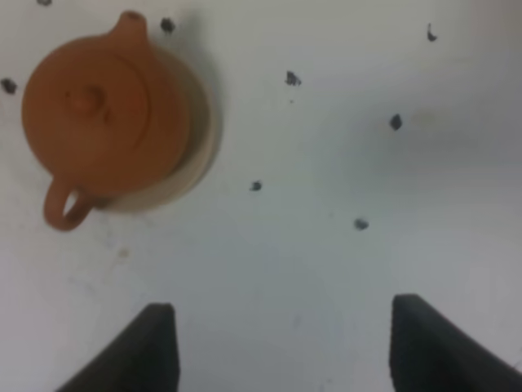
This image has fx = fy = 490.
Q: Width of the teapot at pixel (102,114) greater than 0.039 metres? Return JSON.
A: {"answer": true}
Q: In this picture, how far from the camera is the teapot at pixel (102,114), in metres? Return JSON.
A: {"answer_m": 0.243}
